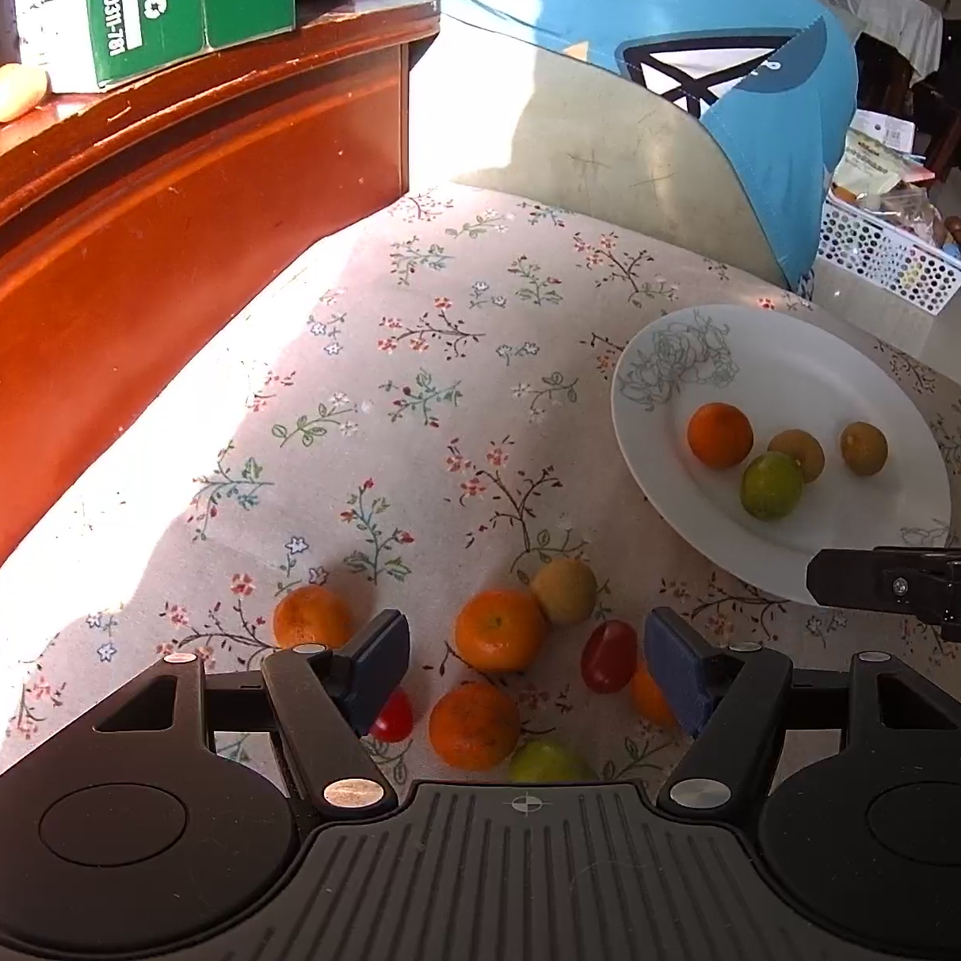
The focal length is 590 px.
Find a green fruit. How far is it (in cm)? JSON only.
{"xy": [772, 486], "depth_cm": 25.3}
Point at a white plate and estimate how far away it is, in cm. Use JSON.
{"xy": [780, 368], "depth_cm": 33.7}
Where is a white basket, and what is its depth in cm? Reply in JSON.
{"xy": [855, 240], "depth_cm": 106.2}
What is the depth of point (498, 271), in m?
0.373
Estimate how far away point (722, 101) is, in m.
0.311
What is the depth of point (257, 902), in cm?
4.1
